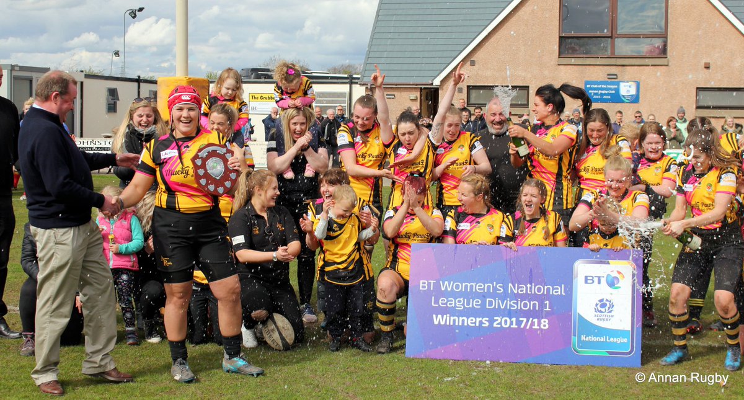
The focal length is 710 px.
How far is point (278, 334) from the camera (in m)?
5.91
